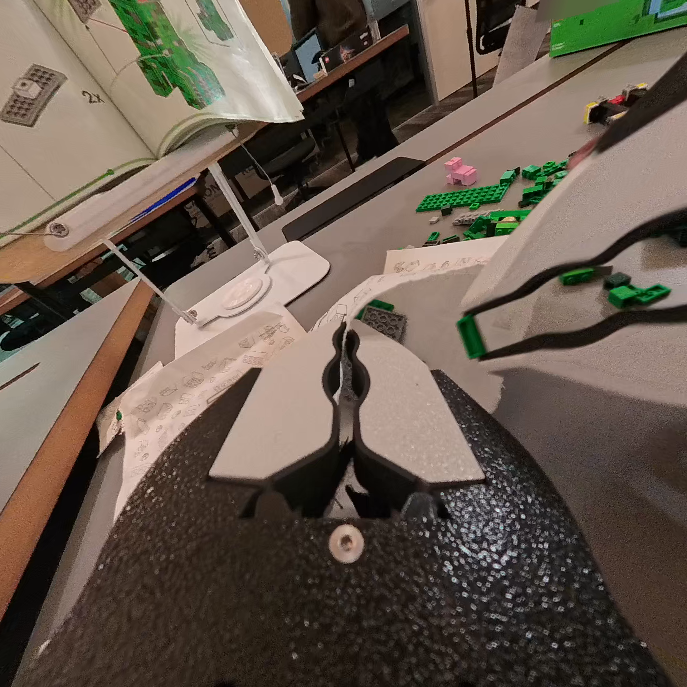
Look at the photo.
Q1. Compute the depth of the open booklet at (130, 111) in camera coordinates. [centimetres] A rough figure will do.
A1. Depth: 26 centimetres.

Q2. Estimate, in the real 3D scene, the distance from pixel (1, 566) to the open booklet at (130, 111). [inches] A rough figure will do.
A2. My estimate is 14 inches.

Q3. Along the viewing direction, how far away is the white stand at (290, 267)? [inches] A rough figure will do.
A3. About 16 inches from the camera.

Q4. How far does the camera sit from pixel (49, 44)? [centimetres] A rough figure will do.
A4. Around 23 centimetres.

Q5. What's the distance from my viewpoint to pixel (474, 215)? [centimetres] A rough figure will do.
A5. Estimated at 28 centimetres.

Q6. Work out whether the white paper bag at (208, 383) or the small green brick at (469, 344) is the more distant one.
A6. The white paper bag is further.

